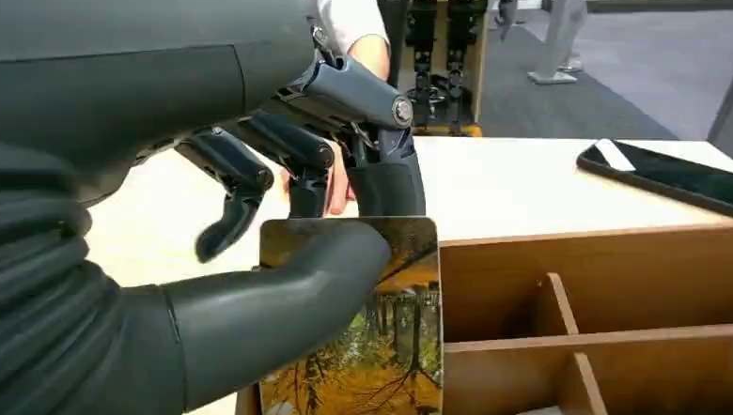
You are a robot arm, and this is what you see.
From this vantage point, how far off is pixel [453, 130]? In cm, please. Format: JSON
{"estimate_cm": 221.7}
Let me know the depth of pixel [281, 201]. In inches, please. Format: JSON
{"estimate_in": 17.1}
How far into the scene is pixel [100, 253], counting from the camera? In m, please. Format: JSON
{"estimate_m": 0.362}
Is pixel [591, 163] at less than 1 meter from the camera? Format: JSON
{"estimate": true}
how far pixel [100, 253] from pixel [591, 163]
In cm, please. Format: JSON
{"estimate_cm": 50.1}
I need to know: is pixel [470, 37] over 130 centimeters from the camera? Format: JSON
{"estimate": true}
